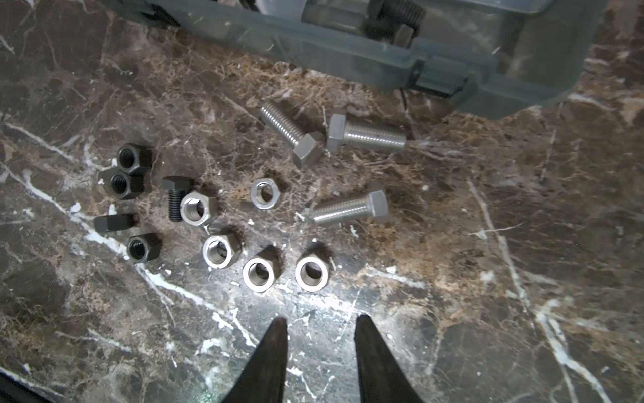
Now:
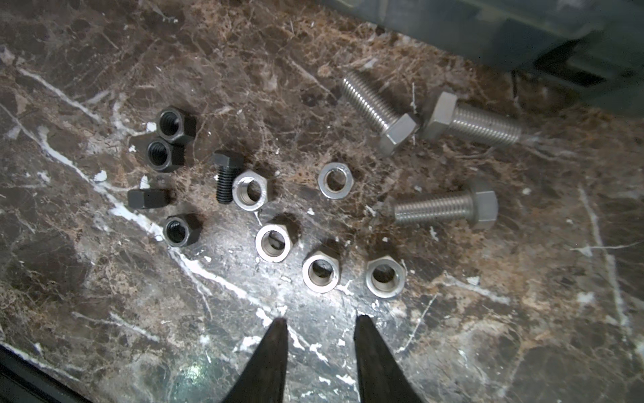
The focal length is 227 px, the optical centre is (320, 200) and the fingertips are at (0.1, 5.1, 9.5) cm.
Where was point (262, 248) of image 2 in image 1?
[208, 257]
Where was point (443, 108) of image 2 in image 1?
[335, 127]
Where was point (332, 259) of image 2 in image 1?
[268, 261]
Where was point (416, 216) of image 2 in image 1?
[330, 218]
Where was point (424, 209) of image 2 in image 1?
[335, 211]
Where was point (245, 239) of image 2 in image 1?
[198, 251]
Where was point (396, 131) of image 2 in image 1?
[301, 149]
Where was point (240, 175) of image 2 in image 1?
[186, 196]
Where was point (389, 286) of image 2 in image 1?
[318, 281]
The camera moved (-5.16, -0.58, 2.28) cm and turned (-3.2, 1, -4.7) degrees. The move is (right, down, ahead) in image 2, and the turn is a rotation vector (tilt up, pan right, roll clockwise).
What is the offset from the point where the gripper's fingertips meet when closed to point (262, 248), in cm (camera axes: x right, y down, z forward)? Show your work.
Same point in image 1: (208, 257)
Lens distortion: small
Corrected for the turn = (208, 257) rotated by (3.2, -1, 4.7) degrees = (201, 235)
Shift in x = 201 − 262 = -61 px
Pixels from centre = 201 − 320 = -119 px
Depth = (focal length × move right − pixels from centre × move ahead) / shift = (227 × (-5.16) − (-119) × 2.28) / (-61) = (-1171.32 − (-271.32)) / (-61) = -900 / (-61) = 14.8 cm
Right of the camera ≈ -3.8 cm
Down from the camera ≈ 2.9 cm
From the fingertips = (right, down, depth) − fingertips = (-3.8, 2.9, 14.8) − (0.1, 5.1, 9.5) = (-3.9, -2.2, 5.3) cm
Would closing now pinch that exact spot? no
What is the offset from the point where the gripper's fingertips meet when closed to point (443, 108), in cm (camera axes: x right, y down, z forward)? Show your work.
Same point in image 1: (335, 127)
Lens distortion: small
Corrected for the turn = (335, 127) rotated by (3.2, -1, 4.7) degrees = (338, 114)
Shift in x = 338 − 443 = -105 px
Pixels from centre = 338 − 320 = 18 px
Depth = (focal length × move right − pixels from centre × move ahead) / shift = (227 × (-5.16) − 18 × 2.28) / (-105) = (-1171.32 − 41.04) / (-105) = -1212.36 / (-105) = 11.5 cm
Right of the camera ≈ 6.2 cm
Down from the camera ≈ -4.3 cm
From the fingertips = (right, down, depth) − fingertips = (6.2, -4.3, 11.5) − (0.1, 5.1, 9.5) = (6.1, -9.4, 2.0) cm
Would closing now pinch that exact spot? no
